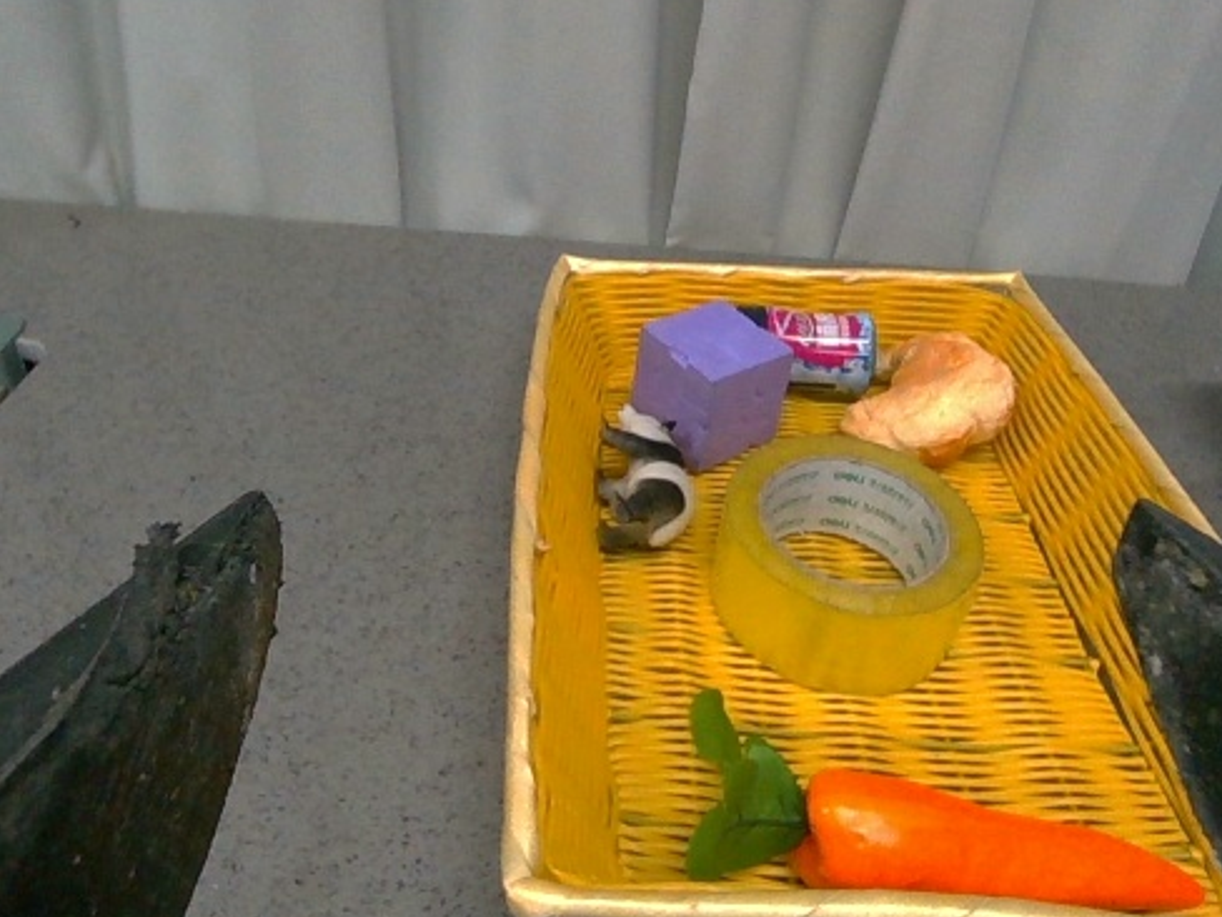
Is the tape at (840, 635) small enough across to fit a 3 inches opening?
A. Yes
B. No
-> B
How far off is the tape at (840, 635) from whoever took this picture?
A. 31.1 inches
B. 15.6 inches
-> B
